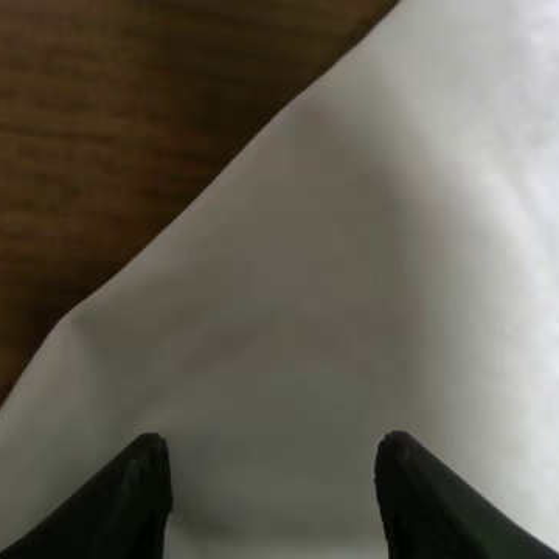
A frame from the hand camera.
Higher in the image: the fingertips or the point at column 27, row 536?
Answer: The fingertips.
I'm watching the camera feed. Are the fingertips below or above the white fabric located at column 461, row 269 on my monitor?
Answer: Below.
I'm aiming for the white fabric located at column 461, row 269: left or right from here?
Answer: Right.
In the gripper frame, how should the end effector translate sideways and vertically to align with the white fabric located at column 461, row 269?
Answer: Right by 1.7 inches / up by 1.0 inches.
